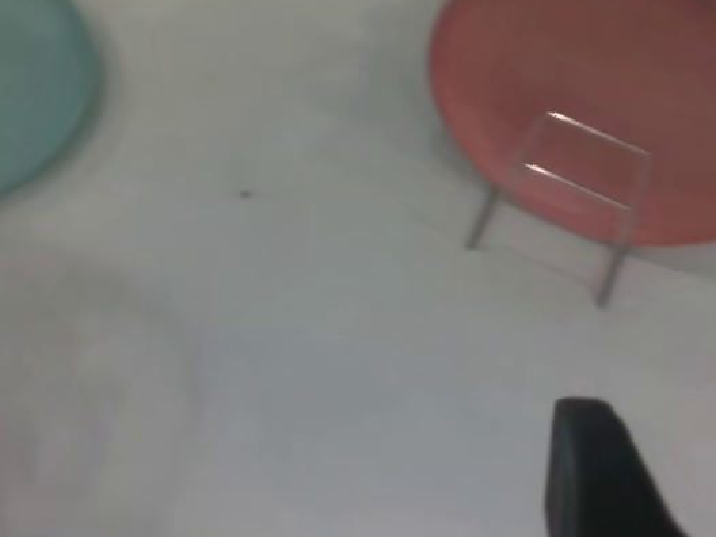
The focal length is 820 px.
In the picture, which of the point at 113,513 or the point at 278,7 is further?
the point at 278,7

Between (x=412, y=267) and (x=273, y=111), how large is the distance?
0.149 metres

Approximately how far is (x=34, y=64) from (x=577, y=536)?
560mm

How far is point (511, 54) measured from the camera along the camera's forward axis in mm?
450

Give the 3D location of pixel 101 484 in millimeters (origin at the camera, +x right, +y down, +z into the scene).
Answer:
(-140, 118, 455)

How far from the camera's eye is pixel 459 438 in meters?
0.464

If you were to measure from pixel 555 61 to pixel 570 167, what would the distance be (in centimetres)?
7.8

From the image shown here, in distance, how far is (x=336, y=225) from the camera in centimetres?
52.1

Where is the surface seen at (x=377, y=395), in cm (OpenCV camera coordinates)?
(1.1, 7.3, 47.4)

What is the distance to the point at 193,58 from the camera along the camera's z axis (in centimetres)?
57.8

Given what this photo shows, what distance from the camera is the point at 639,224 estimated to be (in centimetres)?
48.8

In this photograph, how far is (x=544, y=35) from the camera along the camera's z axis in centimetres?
42.7

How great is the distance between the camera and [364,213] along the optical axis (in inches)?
20.66

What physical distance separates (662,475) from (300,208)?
26.2 cm

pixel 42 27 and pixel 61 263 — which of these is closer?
pixel 61 263

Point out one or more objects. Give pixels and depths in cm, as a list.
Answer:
- plate rack (579,185): 50.1 cm

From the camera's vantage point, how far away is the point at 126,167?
0.541 metres

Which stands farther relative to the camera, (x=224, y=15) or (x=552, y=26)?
(x=224, y=15)
